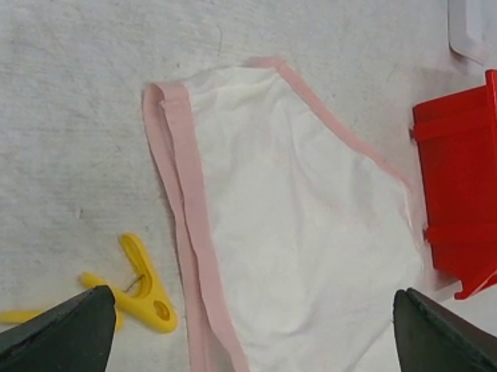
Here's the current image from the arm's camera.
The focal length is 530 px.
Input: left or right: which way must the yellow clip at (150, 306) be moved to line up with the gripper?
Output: right
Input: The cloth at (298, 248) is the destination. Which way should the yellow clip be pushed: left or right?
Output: right
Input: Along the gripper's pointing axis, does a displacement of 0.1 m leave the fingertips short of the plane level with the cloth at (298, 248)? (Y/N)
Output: Y
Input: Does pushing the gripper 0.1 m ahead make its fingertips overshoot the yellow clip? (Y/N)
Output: Y
